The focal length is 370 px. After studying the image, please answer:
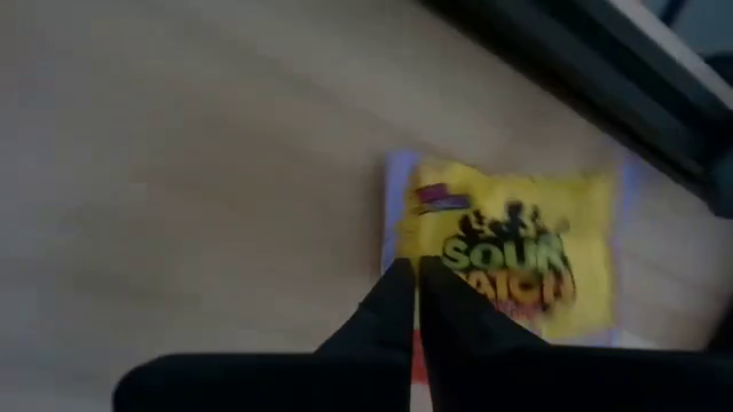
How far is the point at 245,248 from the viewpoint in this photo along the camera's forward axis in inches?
4.06

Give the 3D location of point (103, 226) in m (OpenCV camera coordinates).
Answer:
(-0.066, 0.005, 0.092)

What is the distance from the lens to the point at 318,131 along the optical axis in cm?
10.2

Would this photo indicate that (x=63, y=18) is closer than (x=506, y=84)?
Yes

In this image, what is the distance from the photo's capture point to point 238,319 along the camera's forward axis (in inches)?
4.21

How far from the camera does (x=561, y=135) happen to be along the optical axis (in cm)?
12.4

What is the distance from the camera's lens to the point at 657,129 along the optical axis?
11.6cm

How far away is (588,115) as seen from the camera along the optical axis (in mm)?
124

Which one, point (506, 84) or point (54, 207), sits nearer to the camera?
point (54, 207)

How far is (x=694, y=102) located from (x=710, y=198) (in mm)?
37

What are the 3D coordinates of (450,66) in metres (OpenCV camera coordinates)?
(0.024, -0.041, 0.109)

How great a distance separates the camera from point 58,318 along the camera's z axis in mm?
94

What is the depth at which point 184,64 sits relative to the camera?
0.295 feet

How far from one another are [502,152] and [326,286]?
2.74 inches

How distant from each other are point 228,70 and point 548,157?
102 mm

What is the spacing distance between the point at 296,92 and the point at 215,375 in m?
0.078

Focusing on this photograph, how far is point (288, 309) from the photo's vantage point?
0.110 m

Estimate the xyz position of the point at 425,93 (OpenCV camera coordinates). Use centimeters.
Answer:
(1.6, -3.3, 10.8)

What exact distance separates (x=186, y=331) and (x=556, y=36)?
13.0 cm

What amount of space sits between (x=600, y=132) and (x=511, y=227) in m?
0.047
